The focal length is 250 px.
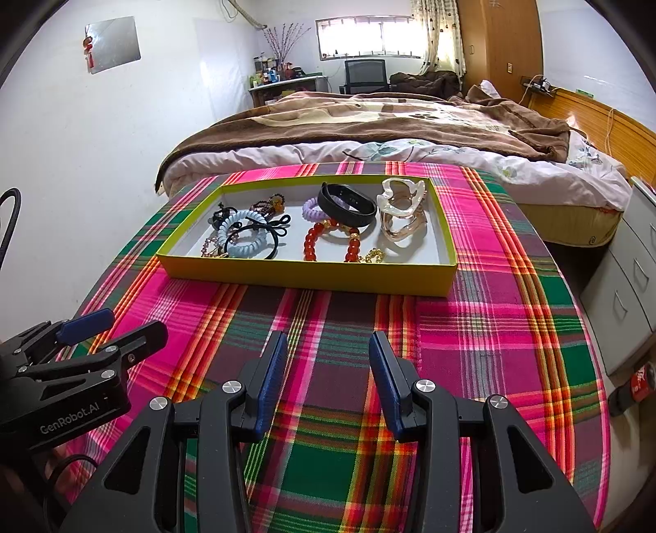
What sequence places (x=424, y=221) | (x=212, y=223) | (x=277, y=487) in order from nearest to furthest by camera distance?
(x=277, y=487) → (x=424, y=221) → (x=212, y=223)

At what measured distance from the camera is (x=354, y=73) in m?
2.00

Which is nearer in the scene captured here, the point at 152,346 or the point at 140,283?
the point at 152,346

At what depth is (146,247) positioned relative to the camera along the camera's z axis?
0.986 ft

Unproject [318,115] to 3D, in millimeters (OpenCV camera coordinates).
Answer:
(-33, -674, 913)

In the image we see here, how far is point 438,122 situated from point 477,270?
0.94 metres

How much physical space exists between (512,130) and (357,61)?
1926 millimetres

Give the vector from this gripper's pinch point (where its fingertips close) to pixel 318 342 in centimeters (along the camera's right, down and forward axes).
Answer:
(-0.6, 1.0, 4.1)

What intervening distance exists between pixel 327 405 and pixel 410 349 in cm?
6.5

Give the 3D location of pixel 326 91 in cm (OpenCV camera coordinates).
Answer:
(0.8, -192.7, 214.2)

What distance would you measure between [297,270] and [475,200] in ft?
0.83

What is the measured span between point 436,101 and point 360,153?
1494 mm

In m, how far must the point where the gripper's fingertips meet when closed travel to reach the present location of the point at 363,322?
0.06

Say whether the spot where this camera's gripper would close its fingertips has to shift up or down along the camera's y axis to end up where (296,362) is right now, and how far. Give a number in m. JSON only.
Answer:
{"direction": "down", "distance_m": 0.022}

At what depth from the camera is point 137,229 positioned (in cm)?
119.0

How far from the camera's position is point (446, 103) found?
1.39 metres

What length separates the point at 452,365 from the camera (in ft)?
0.47

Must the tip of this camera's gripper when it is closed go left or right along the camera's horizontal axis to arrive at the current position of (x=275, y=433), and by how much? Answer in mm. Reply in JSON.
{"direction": "left", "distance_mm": 31}

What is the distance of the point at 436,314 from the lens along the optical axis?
173 millimetres

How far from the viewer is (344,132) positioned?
71.4 centimetres

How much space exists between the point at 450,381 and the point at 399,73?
263.8 centimetres

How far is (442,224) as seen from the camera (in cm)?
20.4

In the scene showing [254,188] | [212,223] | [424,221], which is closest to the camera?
[424,221]

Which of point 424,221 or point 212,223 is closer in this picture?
point 424,221

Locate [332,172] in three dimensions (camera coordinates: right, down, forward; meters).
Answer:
(0.010, -0.162, 0.375)

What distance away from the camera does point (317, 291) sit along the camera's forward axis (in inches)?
7.99

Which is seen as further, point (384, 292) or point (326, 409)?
point (384, 292)
